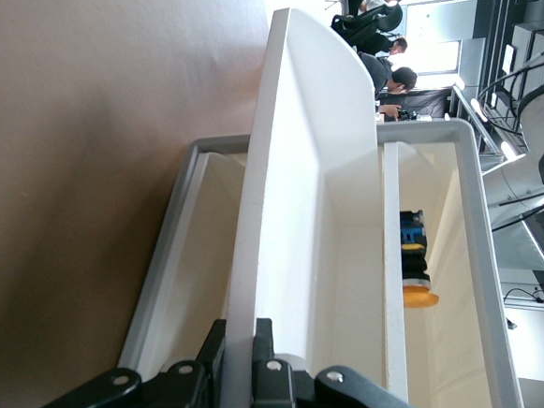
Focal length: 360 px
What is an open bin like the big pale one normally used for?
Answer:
It is normally used for holding or carrying things.
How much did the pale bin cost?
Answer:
Can't tell from the photo.
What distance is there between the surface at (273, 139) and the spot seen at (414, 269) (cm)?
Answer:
The distance separating the surface at (273, 139) and the spot seen at (414, 269) is roughly 19.1 cm.
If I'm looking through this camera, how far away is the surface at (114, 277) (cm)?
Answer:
The depth at the surface at (114, 277) is 29.7 cm.
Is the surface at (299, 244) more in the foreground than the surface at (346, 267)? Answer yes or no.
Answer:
yes
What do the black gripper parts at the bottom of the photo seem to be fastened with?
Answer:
Metal screws or bolts
